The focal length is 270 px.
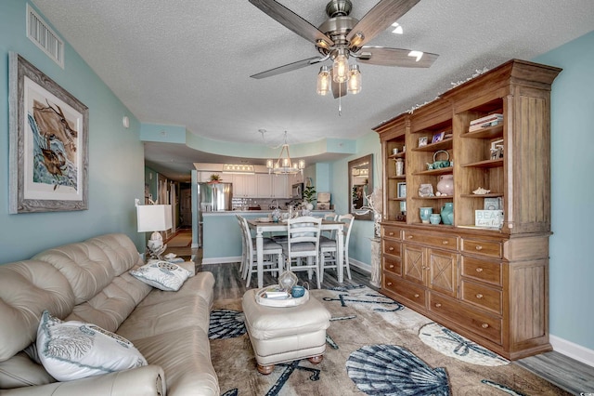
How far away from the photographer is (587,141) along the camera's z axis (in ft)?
7.06

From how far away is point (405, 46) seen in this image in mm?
2318

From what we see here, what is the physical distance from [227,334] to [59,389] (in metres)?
1.74

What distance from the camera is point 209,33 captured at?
2.10 meters

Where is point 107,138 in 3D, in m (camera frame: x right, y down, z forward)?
(-2.10, -0.66, 3.04)

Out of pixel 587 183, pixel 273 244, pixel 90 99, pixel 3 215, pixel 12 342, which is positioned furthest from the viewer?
pixel 273 244

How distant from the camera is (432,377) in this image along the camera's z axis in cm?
194

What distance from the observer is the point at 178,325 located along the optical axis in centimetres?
182

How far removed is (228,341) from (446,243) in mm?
2305

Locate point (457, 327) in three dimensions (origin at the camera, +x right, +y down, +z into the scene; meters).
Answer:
(1.52, 1.23, 2.61)

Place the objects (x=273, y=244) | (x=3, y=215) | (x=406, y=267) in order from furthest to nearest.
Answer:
1. (x=273, y=244)
2. (x=406, y=267)
3. (x=3, y=215)

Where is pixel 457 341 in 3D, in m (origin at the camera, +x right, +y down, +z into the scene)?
(1.43, 1.28, 2.45)

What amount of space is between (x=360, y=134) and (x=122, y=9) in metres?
4.20

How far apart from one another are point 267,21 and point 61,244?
2.29 meters

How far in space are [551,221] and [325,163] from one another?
4901mm

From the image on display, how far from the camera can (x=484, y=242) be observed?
2398mm

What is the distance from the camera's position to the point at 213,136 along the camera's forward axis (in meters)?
5.27

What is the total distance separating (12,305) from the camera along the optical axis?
1.13 metres

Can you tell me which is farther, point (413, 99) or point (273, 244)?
point (273, 244)

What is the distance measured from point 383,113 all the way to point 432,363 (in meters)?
3.21

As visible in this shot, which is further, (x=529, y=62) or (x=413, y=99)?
(x=413, y=99)

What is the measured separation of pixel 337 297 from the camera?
11.9ft

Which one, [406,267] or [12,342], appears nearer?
[12,342]
